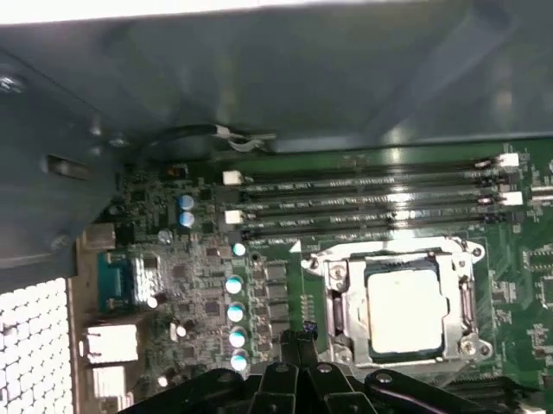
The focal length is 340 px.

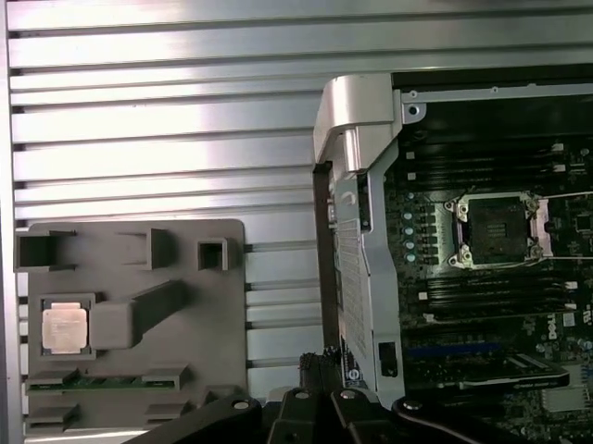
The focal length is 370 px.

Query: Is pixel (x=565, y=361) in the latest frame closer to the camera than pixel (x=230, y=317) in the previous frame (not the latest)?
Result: Nope
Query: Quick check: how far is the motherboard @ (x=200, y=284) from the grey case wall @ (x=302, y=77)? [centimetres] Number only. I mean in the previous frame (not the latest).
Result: 13.3
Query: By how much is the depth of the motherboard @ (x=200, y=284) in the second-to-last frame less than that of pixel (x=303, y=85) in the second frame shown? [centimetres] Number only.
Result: 19.2
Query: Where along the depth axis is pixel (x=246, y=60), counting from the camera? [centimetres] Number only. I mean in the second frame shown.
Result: 38.4
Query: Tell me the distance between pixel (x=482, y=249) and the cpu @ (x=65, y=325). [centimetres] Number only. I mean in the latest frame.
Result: 41.8
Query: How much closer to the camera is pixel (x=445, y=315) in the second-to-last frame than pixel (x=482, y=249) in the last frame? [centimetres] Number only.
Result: 17.6
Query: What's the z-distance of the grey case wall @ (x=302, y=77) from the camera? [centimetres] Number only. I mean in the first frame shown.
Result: 10.1
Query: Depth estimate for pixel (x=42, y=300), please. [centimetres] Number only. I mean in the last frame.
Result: 35.6
